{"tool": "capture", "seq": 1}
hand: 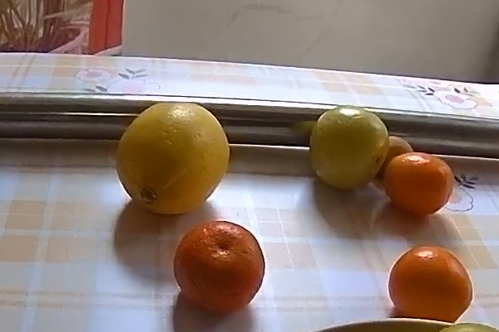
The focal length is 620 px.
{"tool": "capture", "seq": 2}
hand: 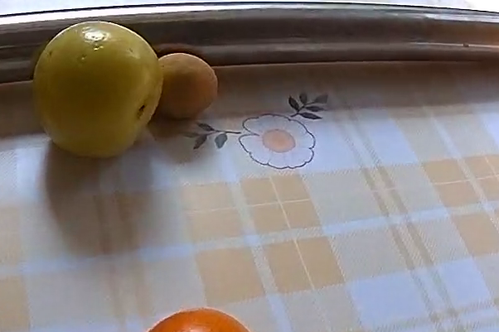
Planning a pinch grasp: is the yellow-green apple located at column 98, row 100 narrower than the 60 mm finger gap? yes
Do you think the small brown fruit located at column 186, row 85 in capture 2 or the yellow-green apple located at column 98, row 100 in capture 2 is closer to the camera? the yellow-green apple
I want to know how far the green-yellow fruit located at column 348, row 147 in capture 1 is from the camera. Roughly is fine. 335 mm
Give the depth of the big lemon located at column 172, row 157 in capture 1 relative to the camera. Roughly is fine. 293 mm
